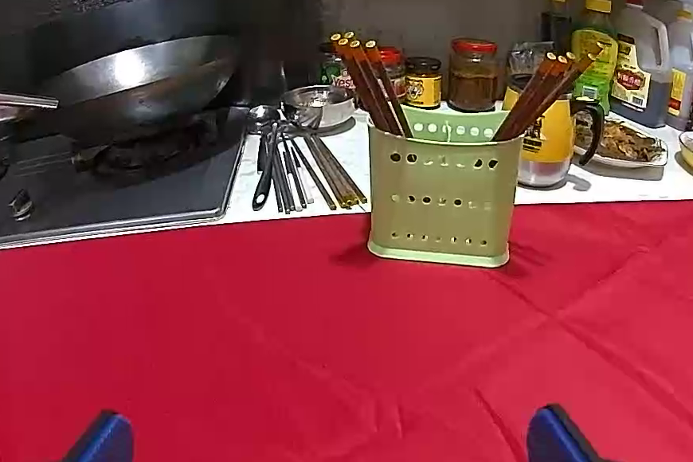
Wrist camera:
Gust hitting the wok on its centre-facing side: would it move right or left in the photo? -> left
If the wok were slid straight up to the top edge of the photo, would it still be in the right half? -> no
